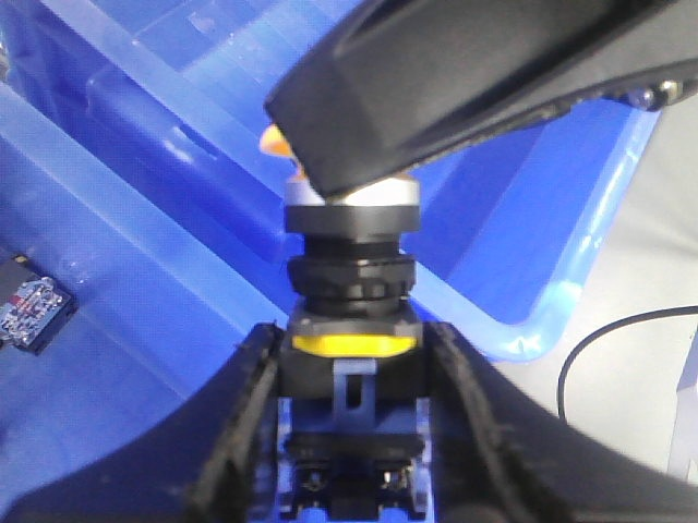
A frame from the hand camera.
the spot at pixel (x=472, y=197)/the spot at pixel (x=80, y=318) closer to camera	spot at pixel (x=80, y=318)
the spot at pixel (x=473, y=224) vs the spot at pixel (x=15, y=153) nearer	spot at pixel (x=15, y=153)
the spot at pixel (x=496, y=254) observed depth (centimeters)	33
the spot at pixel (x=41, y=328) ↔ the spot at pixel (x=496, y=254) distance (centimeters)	26
